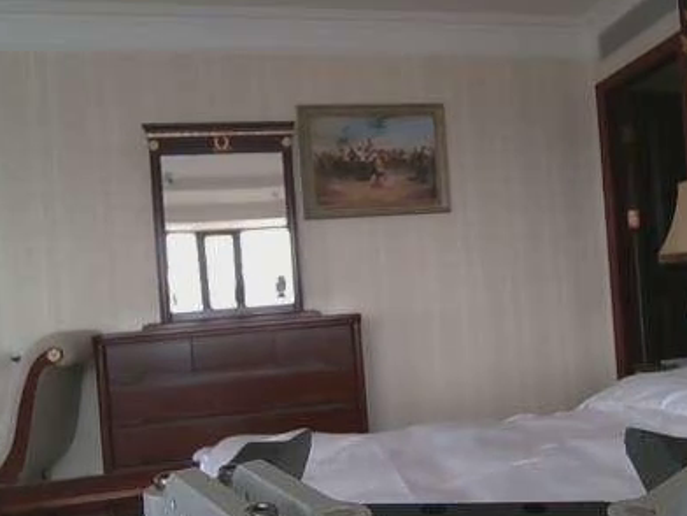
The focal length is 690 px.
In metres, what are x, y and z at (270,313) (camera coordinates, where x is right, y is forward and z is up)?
(-0.360, 3.587, -0.284)

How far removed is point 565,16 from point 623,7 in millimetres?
420

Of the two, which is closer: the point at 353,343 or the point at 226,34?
the point at 353,343

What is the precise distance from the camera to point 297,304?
363.1cm

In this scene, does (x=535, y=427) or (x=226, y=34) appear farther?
(x=226, y=34)

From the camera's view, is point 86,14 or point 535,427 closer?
point 535,427

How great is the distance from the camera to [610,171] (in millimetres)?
3841

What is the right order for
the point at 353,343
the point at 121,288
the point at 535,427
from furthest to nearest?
the point at 121,288 > the point at 353,343 > the point at 535,427

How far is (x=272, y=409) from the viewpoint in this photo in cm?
315.6

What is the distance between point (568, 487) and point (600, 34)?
3.46 m

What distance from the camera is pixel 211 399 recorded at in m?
3.12

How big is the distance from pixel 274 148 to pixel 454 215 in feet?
3.41

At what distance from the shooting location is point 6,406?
2.79m

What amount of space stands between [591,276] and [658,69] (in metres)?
1.20

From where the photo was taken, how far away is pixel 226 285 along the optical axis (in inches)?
142.13

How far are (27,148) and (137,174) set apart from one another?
0.52 metres

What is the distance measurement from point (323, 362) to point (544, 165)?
5.800 feet

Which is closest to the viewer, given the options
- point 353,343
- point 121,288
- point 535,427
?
point 535,427

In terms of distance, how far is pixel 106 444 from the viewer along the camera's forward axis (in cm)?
306.9

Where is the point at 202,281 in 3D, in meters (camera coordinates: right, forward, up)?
(-0.697, 3.594, -0.123)

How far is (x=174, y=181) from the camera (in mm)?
3604

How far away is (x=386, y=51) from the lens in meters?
3.85

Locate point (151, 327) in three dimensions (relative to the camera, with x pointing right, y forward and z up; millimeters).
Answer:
(-879, 3334, -326)
